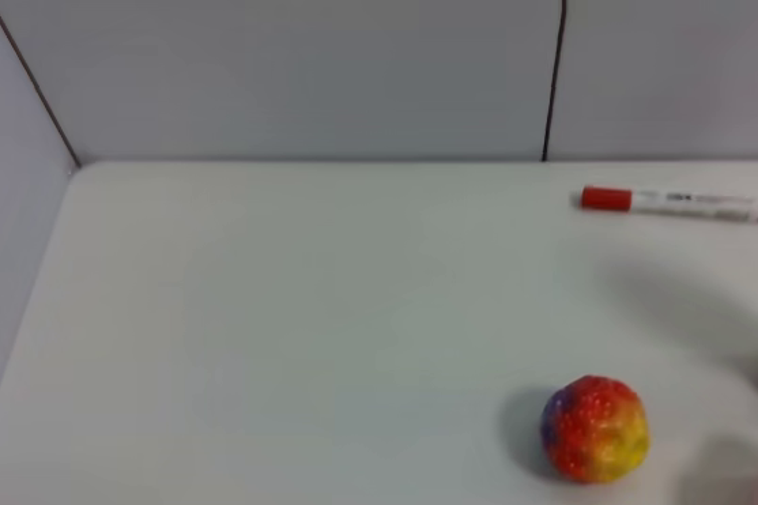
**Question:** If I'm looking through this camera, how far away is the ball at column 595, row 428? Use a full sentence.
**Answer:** The camera is separated from the ball at column 595, row 428 by 48.3 centimetres.

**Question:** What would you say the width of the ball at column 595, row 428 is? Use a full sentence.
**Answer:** The true width of the ball at column 595, row 428 is 6.3 centimetres.

